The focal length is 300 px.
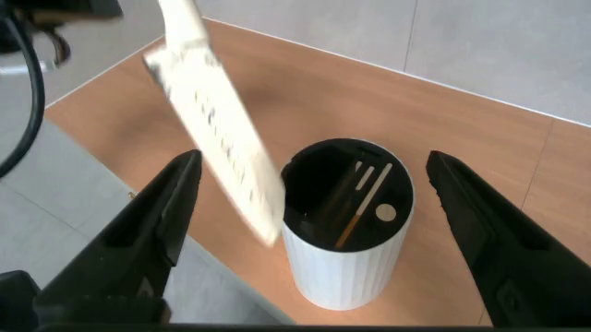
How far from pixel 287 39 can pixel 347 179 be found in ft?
2.28

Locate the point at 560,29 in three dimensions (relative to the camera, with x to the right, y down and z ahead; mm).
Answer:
(436, -221, 492)

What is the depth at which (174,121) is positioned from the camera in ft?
2.53

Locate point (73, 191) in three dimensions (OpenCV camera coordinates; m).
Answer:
(-0.720, 0.086, 0.987)

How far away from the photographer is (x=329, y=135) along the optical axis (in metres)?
0.65

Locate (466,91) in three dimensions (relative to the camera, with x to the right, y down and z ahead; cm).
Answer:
(37.9, -16.1, 65.8)

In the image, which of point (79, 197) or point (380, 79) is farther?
point (79, 197)

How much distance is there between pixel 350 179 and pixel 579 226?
0.41 metres

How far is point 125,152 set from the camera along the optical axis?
72.4 centimetres

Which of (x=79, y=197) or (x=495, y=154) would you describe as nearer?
(x=495, y=154)

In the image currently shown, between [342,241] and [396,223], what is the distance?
0.186 feet

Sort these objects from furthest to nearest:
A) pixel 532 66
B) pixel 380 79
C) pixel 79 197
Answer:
pixel 79 197 > pixel 380 79 > pixel 532 66

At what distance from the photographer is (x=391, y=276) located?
0.46 meters

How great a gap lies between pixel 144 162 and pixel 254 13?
548mm

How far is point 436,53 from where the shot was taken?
646 mm

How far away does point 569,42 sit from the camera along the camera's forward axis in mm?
496

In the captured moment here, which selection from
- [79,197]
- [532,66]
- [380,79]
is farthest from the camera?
[79,197]

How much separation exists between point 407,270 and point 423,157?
230mm

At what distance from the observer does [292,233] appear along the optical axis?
312mm

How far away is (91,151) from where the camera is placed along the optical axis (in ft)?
2.43

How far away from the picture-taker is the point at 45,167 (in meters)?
0.90

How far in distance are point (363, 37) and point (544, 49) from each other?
13.98 inches
